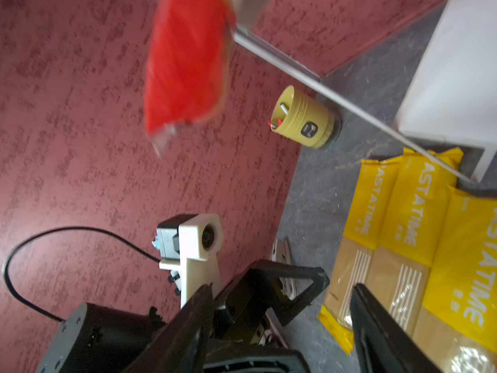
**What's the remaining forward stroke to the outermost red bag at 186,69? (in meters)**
0.018 meters.

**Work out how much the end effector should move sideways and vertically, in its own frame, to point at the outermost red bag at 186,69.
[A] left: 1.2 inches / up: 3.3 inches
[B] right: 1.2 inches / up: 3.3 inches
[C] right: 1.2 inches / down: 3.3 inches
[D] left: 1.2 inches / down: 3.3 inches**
[A]

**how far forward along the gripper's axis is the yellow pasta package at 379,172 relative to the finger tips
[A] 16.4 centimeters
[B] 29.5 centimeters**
[B]

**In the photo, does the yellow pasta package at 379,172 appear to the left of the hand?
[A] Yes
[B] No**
[B]

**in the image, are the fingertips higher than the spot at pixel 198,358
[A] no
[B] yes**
[B]

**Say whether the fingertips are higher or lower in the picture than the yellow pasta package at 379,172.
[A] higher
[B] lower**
[B]

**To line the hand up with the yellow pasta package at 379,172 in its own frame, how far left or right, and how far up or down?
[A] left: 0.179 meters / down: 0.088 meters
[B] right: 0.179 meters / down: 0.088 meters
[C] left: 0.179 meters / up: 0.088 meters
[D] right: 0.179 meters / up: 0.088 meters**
[B]

